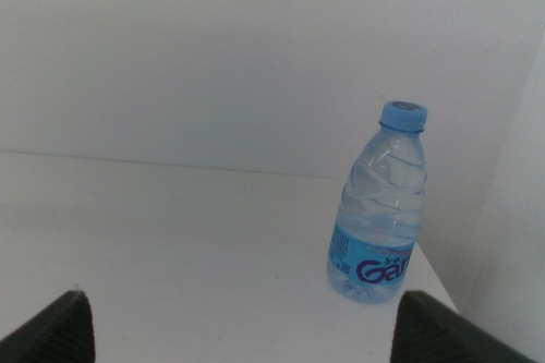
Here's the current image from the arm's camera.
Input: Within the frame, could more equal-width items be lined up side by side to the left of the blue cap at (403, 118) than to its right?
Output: yes
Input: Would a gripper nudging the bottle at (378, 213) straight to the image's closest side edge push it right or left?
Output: right
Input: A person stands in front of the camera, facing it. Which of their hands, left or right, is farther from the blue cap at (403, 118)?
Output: right
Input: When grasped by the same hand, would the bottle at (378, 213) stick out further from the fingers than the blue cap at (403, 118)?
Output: yes
